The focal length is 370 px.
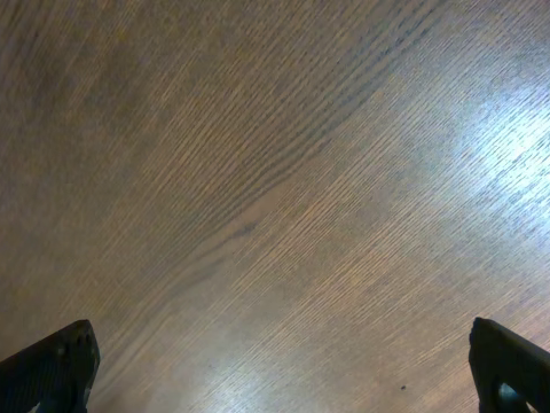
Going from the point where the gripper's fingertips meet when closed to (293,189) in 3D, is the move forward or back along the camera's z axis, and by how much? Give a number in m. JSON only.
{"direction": "forward", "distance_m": 0.154}

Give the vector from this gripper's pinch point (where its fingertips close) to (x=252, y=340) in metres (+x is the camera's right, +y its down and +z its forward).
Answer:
(-0.018, 0.075, 0.209)

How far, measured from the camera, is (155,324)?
0.299 m

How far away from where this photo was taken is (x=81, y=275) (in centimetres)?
28.1

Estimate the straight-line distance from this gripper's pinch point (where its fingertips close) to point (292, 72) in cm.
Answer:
16.9

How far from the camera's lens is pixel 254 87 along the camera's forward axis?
0.223 metres

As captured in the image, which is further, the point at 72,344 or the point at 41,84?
the point at 41,84

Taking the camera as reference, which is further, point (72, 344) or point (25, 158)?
point (25, 158)

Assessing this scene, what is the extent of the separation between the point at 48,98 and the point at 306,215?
0.180m

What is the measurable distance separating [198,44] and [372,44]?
3.95 inches

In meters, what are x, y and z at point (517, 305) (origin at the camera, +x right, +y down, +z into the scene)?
(0.188, 0.077, 0.286)

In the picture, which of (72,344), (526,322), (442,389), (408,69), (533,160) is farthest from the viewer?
(442,389)

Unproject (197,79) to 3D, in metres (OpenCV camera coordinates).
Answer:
(-0.046, -0.076, 0.222)

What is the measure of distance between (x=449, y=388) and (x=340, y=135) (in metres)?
0.248

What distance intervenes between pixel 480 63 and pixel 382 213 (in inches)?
4.25

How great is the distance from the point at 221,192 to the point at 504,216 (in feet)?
0.640

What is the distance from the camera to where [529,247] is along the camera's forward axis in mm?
264

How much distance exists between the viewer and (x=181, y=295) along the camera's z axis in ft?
0.940

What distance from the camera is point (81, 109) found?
0.754 feet

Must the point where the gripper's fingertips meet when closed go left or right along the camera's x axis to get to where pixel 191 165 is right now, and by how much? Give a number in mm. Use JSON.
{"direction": "left", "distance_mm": 54}

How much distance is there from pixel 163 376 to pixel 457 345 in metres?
0.250

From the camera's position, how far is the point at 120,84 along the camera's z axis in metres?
0.223

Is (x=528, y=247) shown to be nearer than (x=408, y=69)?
No

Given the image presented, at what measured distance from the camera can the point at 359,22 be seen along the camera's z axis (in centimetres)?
20.8

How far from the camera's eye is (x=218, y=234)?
264 mm

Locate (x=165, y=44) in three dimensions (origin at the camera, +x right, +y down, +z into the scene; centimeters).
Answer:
(-6.3, -9.4, 21.4)

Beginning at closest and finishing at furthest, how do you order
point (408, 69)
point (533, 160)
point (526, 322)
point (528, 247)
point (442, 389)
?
1. point (408, 69)
2. point (533, 160)
3. point (528, 247)
4. point (526, 322)
5. point (442, 389)
